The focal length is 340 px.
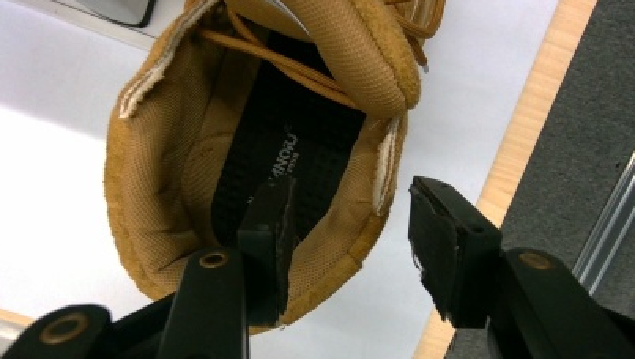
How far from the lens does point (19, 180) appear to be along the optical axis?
0.265 meters

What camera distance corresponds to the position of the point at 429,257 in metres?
0.088

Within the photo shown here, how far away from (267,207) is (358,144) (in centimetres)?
6.9

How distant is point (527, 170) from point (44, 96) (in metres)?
0.992

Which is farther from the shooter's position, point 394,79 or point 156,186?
point 156,186

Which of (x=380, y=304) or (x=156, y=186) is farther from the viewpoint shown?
(x=380, y=304)

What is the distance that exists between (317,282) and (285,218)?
0.043 metres

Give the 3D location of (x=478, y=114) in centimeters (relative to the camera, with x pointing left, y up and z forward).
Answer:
(-11.7, 4.8, 24.8)

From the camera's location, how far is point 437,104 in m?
0.246

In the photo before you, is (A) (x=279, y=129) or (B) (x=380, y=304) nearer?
(A) (x=279, y=129)

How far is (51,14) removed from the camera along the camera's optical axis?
0.244 m

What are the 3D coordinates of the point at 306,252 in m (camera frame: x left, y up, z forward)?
(0.004, -0.027, 0.128)

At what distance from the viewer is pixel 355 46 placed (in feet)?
0.271

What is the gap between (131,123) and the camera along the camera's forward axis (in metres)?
0.109

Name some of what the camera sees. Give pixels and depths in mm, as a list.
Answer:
- black insole (297, 150): 208 mm

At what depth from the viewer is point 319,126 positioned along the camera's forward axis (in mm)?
206

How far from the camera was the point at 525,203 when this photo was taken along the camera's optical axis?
908 mm

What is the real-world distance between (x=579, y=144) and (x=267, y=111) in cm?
97.5
